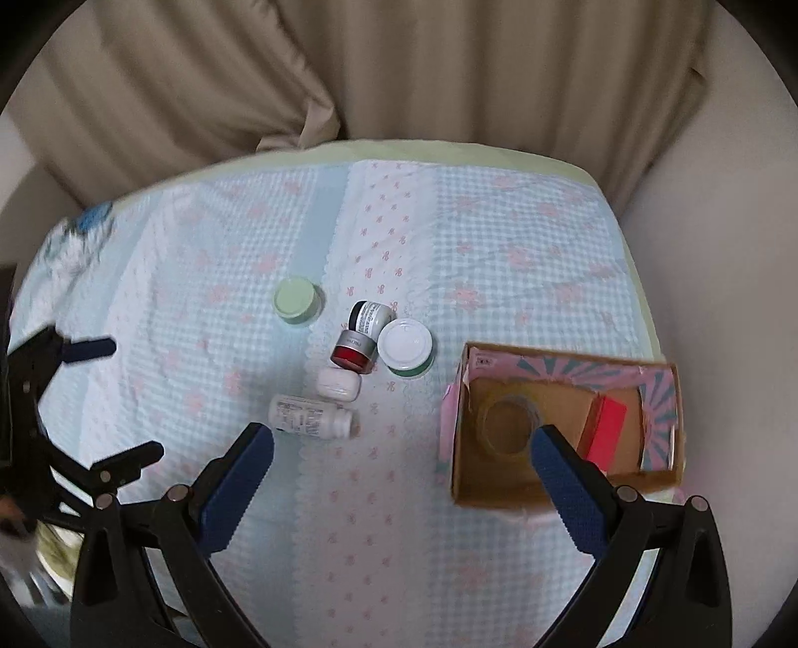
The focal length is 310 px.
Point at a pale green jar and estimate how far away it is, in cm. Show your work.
Location: (296, 300)
Opposite edges: (285, 322), (310, 280)
Span in the image = sqrt((310 - 285)^2 + (322 - 280)^2) = 49 px
Actual span ≈ 6.8 cm
Distance from the camera = focal length * actual span / span in the image = 310 * 6.8 / 49 = 43.0 cm
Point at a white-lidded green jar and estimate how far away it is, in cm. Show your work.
Location: (405, 347)
Opposite edges: (406, 318), (406, 377)
Span in the image = 377 - 318 = 59 px
Actual span ≈ 7.2 cm
Distance from the camera = focal length * actual span / span in the image = 310 * 7.2 / 59 = 37.8 cm
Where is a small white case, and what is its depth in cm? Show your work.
Location: (339, 384)
Opposite edges: (315, 380), (359, 389)
Span in the image = sqrt((359 - 315)^2 + (389 - 380)^2) = 45 px
Actual span ≈ 6.0 cm
Distance from the camera = focal length * actual span / span in the image = 310 * 6.0 / 45 = 41.3 cm
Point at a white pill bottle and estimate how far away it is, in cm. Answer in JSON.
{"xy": [313, 417], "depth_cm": 34.7}
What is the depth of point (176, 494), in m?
0.061
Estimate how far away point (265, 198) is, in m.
0.541
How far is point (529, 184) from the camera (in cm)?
51.8
